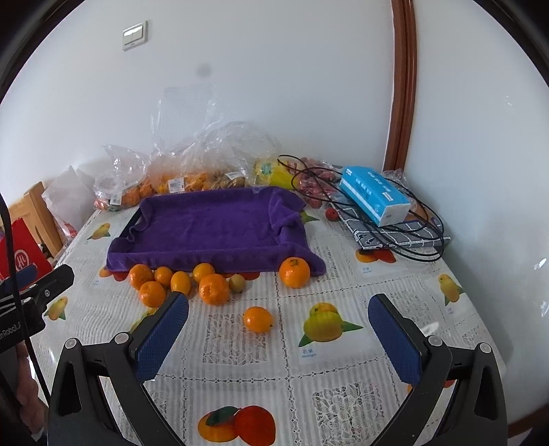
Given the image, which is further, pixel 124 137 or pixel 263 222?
pixel 124 137

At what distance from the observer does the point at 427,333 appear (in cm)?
21.7

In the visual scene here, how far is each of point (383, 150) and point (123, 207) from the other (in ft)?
2.703

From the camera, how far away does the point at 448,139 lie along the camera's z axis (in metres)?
0.364

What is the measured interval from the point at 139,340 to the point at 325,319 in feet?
0.792

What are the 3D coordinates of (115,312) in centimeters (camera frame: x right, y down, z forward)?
(-25.7, 12.5, 24.3)

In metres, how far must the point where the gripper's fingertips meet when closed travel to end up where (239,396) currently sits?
0.155

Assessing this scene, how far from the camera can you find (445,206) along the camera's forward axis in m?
0.418

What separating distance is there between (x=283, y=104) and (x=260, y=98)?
0.218ft

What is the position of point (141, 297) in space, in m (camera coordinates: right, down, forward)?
(-0.195, 0.091, 0.247)

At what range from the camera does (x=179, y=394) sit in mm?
169

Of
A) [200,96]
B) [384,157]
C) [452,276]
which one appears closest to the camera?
[452,276]

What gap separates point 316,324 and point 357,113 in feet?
1.942

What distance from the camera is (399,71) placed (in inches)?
16.28

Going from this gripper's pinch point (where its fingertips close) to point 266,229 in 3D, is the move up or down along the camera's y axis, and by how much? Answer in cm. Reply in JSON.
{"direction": "up", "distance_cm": 4.5}

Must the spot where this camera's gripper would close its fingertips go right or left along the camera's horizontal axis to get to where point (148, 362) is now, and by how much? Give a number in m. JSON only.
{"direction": "left", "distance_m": 0.052}

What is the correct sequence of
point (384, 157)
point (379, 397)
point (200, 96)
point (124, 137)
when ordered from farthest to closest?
point (384, 157), point (124, 137), point (200, 96), point (379, 397)

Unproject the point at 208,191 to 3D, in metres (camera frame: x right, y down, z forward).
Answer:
(-0.162, -0.096, 0.462)

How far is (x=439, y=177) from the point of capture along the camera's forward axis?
0.427 metres

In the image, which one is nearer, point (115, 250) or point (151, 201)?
point (115, 250)

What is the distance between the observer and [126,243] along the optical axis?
1.120ft

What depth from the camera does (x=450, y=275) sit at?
302 mm

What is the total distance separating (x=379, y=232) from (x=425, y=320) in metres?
0.185

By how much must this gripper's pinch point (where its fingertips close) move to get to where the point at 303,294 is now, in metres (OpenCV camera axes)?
(0.035, 0.051, 0.163)

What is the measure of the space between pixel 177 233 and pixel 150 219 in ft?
0.325

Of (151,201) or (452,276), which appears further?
(151,201)

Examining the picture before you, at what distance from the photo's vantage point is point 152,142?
1.736 ft
